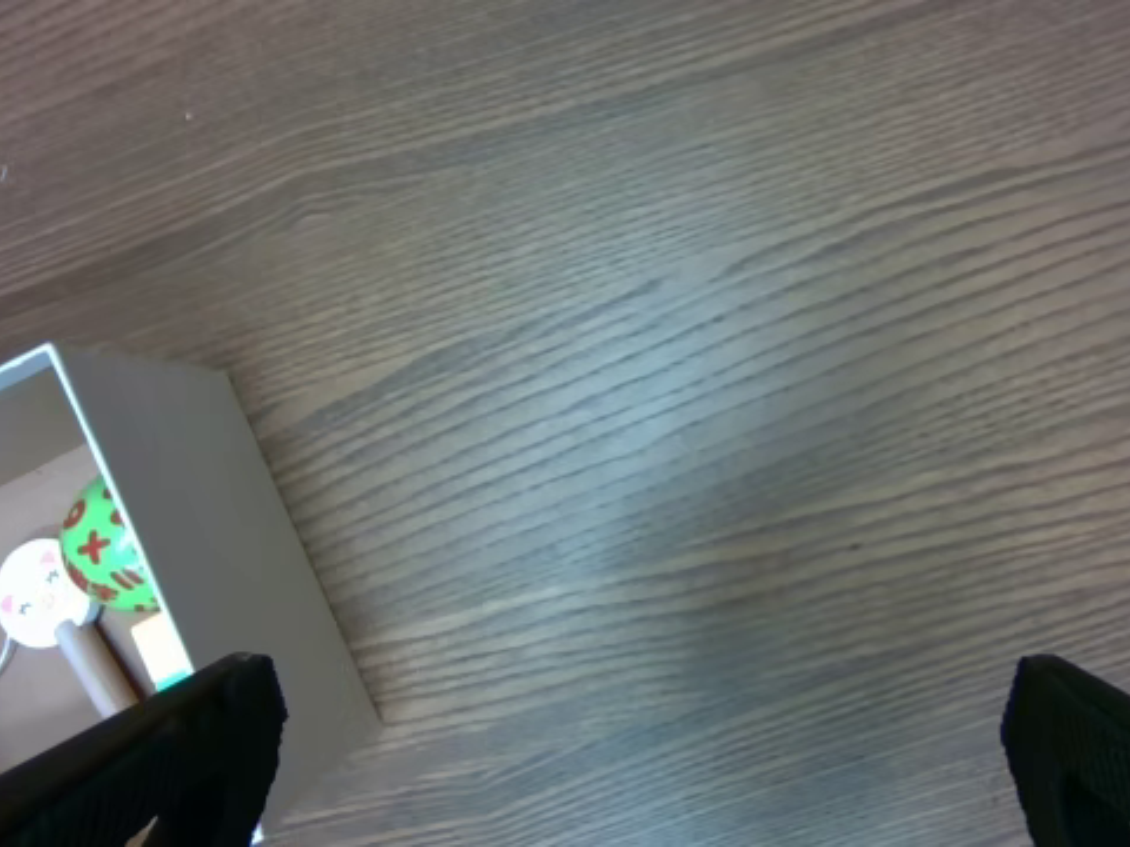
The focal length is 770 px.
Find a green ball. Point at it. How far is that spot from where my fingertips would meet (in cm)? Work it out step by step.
Where the fingertips would meet: pixel (629, 700), depth ≈ 9.5 cm
Green ball: pixel (102, 556), depth ≈ 29.7 cm
Forward = object depth − fingertip depth = 29.7 − 9.5 = 20.2 cm
Right of the fingertips ≈ -20.7 cm
Down from the fingertips ≈ 1.9 cm
Distance = √(forward² + right² + down²) = √(20.2² + (-20.7)² + 1.9²) = 29.0 cm
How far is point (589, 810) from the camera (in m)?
0.347
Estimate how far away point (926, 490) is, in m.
0.341
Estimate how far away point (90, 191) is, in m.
0.374
